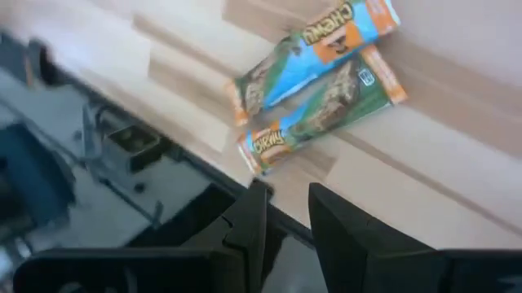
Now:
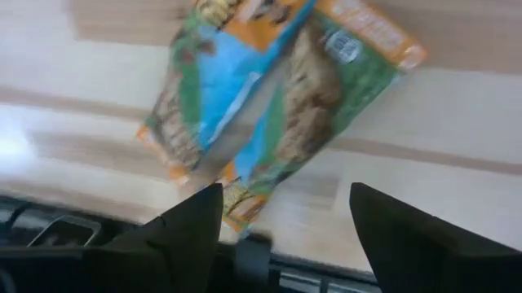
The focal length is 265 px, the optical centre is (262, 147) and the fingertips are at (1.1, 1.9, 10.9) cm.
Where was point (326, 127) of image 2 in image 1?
[341, 117]
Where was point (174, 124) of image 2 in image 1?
[258, 84]
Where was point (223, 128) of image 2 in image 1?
[282, 98]
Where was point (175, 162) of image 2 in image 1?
[242, 109]
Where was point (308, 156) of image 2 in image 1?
[325, 130]
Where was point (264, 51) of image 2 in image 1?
[325, 64]
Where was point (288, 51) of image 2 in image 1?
[337, 69]
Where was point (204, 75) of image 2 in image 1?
[289, 64]
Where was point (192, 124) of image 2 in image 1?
[267, 88]
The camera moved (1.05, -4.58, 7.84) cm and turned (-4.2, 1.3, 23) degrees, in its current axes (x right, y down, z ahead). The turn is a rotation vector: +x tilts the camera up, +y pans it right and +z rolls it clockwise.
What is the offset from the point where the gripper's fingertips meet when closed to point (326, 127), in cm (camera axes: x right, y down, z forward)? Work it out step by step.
In image 1: (341, 117)
Lens distortion: small
Without the rotation = (341, 117) rotated by (4.2, -1.3, -23) degrees = (314, 70)
Disparity in y = 70 - 127 = -57 px
Pixels from centre = 70 - 147 = -77 px
Depth = (focal length * move down - pixels from centre * move ahead) / disparity = (265 * (-4.58) - (-77) * 7.84) / (-57) = (-1213.7 - (-603.68)) / (-57) = -610.02 / (-57) = 10.7 cm
Right of the camera = (x - centre x) * depth / focal length = (326 - 262) * 10.7 / 265 = 2.6 cm
Down from the camera = (y - centre y) * depth / focal length = (127 - 147) * 10.7 / 265 = -0.8 cm
Offset = (right, down, depth) - fingertips = (2.6, -0.8, 10.7) - (1.1, 1.9, 10.9) = (1.5, -2.7, -0.2) cm
Between the fingers? no
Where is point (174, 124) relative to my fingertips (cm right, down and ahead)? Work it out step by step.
In image 1: (258, 84)
Lens distortion: small
Without the rotation = (258, 84) rotated by (4.2, -1.3, -23) degrees = (223, 71)
Disparity in y = 71 - 124 = -53 px
Pixels from centre = 71 - 147 = -76 px
Depth = (focal length * move down - pixels from centre * move ahead) / disparity = (265 * (-4.58) - (-76) * 7.84) / (-53) = (-1213.7 - (-595.84)) / (-53) = -617.86 / (-53) = 11.7 cm
Right of the camera = (x - centre x) * depth / focal length = (174 - 262) * 11.7 / 265 = -3.9 cm
Down from the camera = (y - centre y) * depth / focal length = (124 - 147) * 11.7 / 265 = -1.0 cm
Offset = (right, down, depth) - fingertips = (-3.9, -1.0, 11.7) - (1.1, 1.9, 10.9) = (-5.0, -2.9, 0.8) cm
Between the fingers? no
